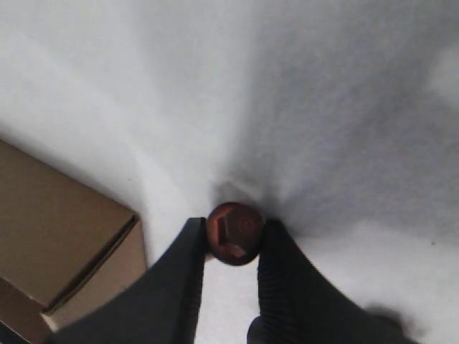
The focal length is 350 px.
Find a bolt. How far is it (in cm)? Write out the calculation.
Location: (234, 232)
Opposite edges: (227, 263), (239, 202)
Apparent span = sqrt((239 - 227)^2 + (263 - 202)^2) = 62 px
True span ≈ 1.9 cm
Depth = focal length * true span / apparent span = 350 * 1.9 / 62 = 10.7 cm
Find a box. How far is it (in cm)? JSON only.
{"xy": [65, 229], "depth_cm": 14.5}
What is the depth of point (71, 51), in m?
0.114
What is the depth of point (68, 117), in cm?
13.6
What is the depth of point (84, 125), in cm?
13.5
